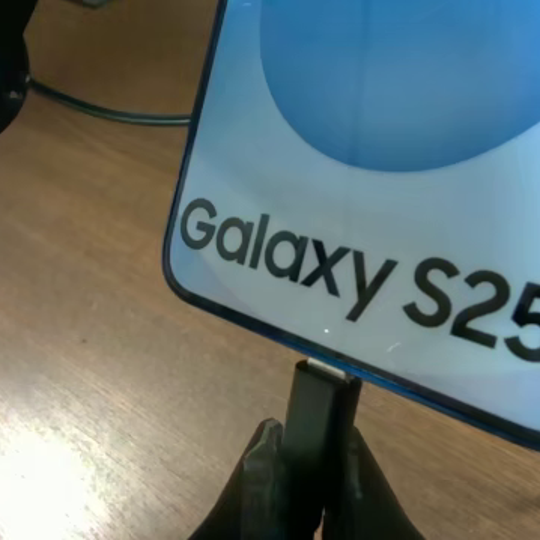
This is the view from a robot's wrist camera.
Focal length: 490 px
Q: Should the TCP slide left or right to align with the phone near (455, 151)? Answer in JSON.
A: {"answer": "right"}
